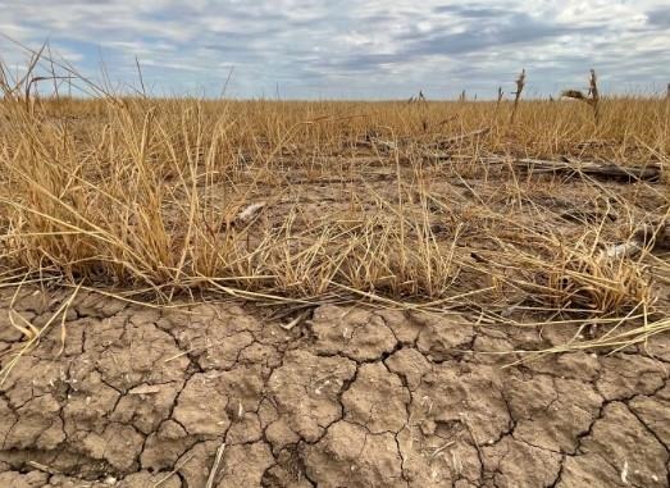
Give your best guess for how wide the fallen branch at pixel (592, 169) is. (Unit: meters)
0.04 m
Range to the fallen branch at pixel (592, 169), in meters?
2.21 m
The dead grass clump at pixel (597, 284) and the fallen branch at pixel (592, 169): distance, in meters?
0.91 m
